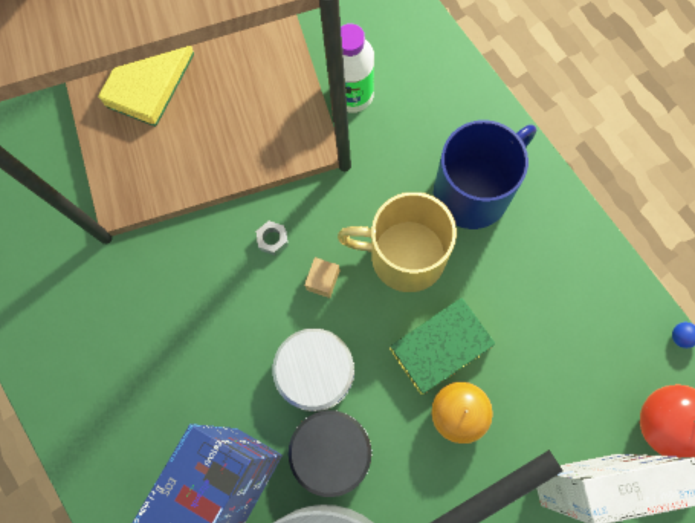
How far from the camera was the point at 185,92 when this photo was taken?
84.5cm

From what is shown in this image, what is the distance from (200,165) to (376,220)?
0.768 feet

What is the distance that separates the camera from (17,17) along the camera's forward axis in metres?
0.513

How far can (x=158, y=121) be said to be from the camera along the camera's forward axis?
833mm

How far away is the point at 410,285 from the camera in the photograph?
2.490 feet

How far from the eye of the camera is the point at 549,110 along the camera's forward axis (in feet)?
6.100

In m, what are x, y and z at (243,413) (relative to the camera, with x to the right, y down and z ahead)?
(-0.112, 0.163, 0.769)

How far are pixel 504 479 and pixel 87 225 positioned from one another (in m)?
0.490

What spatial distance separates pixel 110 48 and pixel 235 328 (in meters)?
0.367

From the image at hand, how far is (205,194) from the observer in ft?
2.667

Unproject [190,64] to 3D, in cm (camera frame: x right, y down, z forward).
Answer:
(-18.8, -23.4, 85.4)

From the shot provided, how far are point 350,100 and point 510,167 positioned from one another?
0.646 feet

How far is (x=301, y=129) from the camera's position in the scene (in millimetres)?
829

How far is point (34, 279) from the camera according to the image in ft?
2.668

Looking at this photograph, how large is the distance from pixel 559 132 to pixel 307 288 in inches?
49.81

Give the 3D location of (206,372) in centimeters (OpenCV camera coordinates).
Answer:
(-15.4, 12.1, 78.1)

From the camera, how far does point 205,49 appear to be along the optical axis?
85.8 centimetres
